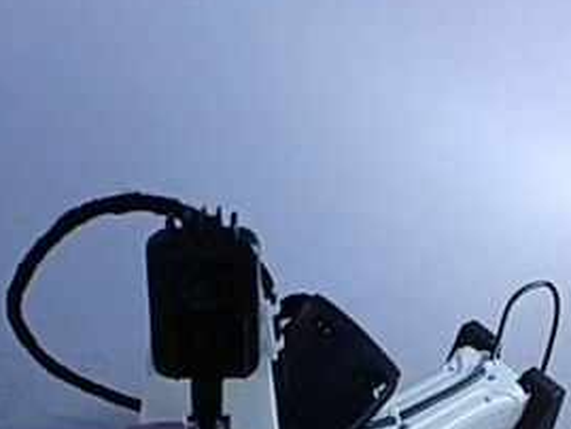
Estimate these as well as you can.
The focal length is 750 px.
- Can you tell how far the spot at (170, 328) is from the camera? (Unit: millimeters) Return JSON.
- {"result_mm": 231}
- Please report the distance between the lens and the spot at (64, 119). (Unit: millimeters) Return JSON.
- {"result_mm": 733}
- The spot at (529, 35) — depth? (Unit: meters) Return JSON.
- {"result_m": 0.782}
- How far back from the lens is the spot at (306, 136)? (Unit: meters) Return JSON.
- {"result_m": 0.755}
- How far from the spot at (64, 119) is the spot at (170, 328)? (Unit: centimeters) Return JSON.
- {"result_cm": 55.1}
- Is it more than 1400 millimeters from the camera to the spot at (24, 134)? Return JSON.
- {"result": false}
